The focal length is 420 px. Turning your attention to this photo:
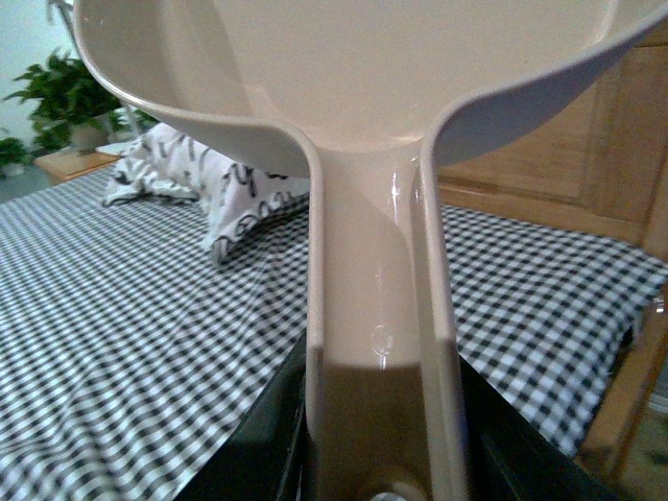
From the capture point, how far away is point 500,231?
27.31 inches

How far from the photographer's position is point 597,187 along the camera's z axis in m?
0.612

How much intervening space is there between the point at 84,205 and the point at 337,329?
112.0 centimetres

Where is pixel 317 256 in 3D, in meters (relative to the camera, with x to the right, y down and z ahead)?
(-0.003, 0.000, 0.087)

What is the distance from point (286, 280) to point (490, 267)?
30.2 cm

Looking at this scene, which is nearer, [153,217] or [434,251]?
[434,251]

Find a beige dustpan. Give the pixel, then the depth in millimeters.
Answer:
(355,73), 178 millimeters

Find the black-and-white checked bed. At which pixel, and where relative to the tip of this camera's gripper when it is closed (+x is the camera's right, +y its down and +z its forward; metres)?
(137, 314), offset (-0.301, 0.066, 0.516)

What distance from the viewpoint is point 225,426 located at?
1.368 feet

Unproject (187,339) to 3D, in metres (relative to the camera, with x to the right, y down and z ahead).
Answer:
(-0.193, 0.110, 0.548)

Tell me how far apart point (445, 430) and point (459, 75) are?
14.5 centimetres

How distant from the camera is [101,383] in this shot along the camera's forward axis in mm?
504

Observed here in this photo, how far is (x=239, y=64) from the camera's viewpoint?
7.60 inches

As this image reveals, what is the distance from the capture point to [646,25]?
9.0 centimetres

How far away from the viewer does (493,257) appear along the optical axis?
2.041ft

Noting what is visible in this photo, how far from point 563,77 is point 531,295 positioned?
1.598 ft

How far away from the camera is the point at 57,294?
70.2 cm

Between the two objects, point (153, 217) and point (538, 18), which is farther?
point (153, 217)

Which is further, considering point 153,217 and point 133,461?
point 153,217
